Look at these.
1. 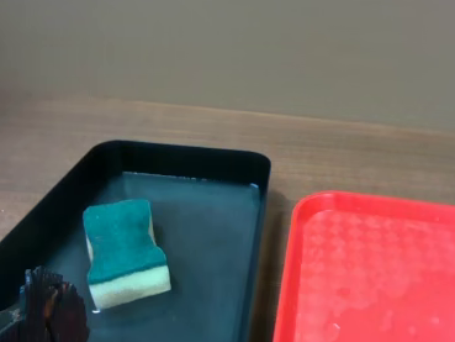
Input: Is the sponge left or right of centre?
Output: left
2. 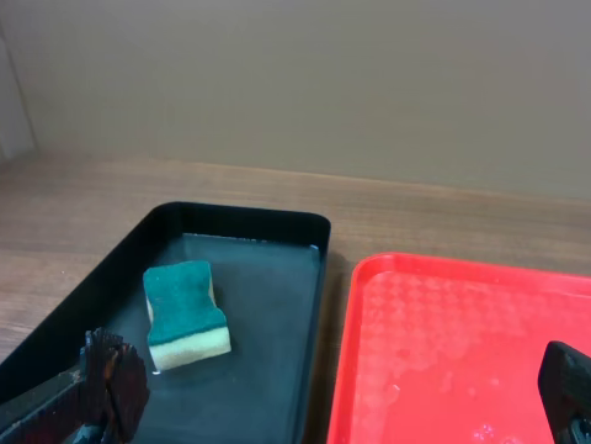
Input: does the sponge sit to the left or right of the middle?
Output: left
